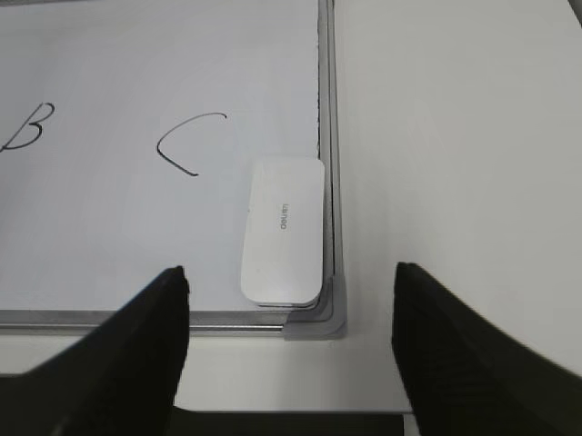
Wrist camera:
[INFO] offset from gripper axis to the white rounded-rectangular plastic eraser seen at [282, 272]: left by 0.002 m, down by 0.113 m
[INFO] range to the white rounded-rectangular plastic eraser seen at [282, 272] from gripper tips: 0.215 m
